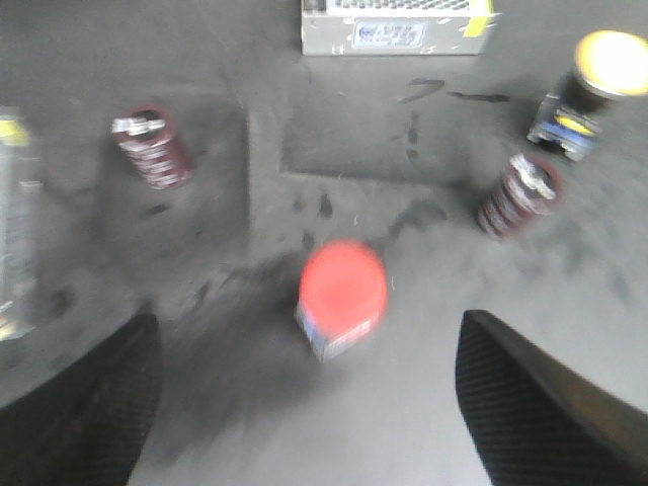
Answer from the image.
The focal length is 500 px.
the point at [353, 92] vs the point at [44, 408], which is further away
(A) the point at [353, 92] (B) the point at [44, 408]

A

Between the point at [410, 118] and the point at [426, 326], what's closest to the camera?
(A) the point at [426, 326] (B) the point at [410, 118]

A

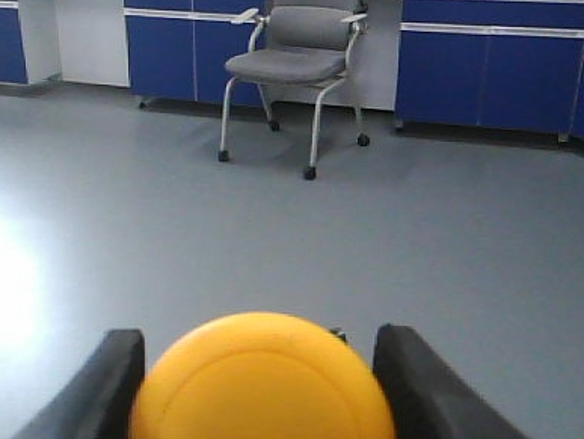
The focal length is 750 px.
the point at [320, 157] vs the point at [491, 320], which is further away
(A) the point at [491, 320] (B) the point at [320, 157]

B

Between the point at [328, 303] and the point at [394, 332], what's closest to the camera?
(A) the point at [394, 332] (B) the point at [328, 303]

A

